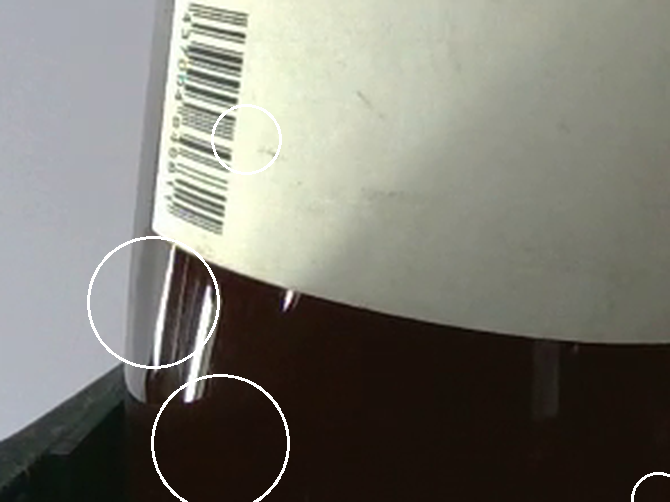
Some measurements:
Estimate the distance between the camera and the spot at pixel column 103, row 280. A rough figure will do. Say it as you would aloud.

Fifty-two centimetres.

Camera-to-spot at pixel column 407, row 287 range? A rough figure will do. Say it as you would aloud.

Nine centimetres.

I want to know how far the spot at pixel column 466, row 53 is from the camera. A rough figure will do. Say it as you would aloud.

Eight centimetres.

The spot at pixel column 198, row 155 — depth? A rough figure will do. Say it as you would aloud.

Ten centimetres.

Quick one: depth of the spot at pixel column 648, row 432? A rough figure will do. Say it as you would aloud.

Ten centimetres.

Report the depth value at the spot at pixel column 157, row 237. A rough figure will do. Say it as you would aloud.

Ten centimetres.

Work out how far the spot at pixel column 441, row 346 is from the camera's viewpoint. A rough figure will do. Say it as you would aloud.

Nine centimetres.

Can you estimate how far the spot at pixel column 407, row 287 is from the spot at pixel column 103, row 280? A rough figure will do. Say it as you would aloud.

Forty-five centimetres.

